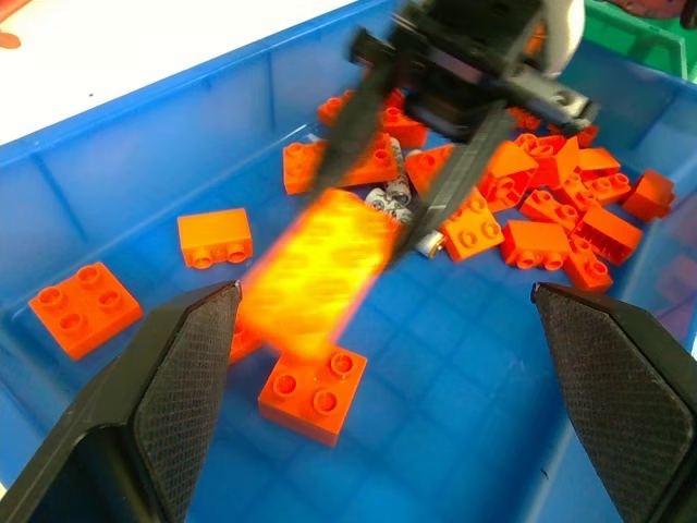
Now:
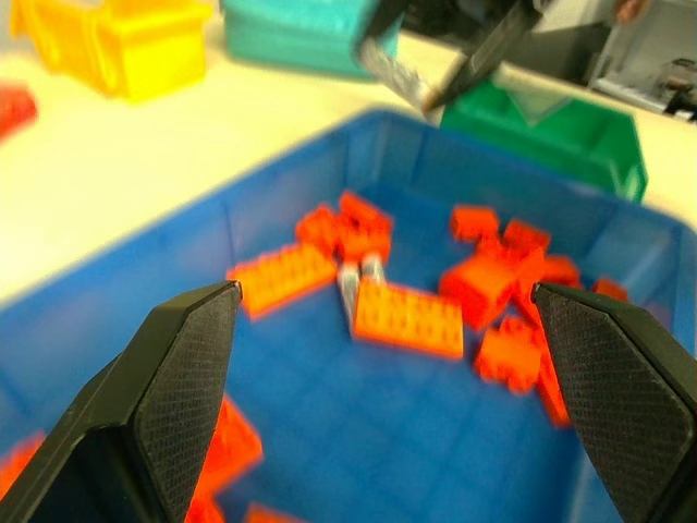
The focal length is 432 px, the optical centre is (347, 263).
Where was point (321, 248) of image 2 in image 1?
hidden
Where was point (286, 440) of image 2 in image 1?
hidden
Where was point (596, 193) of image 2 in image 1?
[659, 76]
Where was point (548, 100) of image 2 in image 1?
out of view
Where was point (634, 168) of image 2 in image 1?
out of view
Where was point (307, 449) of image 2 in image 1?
hidden
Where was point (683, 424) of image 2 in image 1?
on the gripper
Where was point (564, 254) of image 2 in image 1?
[612, 145]
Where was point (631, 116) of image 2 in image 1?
out of view
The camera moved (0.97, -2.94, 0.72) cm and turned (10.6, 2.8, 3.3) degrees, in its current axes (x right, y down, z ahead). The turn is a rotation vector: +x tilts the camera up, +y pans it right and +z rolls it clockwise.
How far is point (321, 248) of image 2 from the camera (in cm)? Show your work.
Same point in image 1: hidden, so can't triangulate
Depth ≈ 27.8 cm
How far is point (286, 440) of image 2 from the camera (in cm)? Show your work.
Same point in image 1: hidden, so can't triangulate
Depth ≈ 19.1 cm
